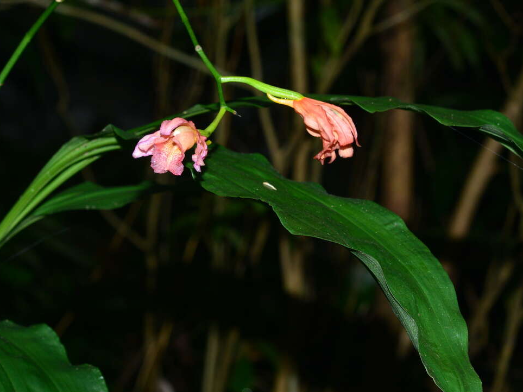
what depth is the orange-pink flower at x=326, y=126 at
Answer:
76.8 cm
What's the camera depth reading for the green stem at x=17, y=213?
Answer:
84.8 cm
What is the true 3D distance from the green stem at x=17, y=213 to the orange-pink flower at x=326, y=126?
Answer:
24.4 cm
